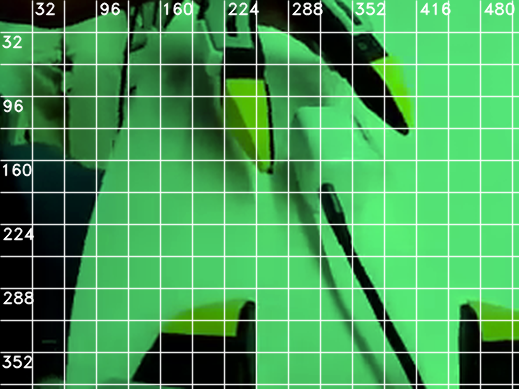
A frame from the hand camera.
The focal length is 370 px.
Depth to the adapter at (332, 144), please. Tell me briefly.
That's 17.8 cm.
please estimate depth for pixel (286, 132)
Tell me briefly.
Estimated at 24.1 cm.
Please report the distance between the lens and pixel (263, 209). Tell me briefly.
Pixel (263, 209) sits about 19.1 cm away.
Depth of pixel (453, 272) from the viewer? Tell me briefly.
16.4 cm or so.
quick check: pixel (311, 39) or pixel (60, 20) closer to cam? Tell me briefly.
Pixel (311, 39) is in front.
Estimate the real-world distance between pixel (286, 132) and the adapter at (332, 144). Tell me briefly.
Best guess: 6.8 cm.
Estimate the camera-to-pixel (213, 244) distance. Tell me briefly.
About 17.3 cm.
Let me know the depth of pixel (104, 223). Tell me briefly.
Pixel (104, 223) sits about 17.6 cm away.
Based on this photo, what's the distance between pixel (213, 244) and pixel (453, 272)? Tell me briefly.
Roughly 11.7 cm.
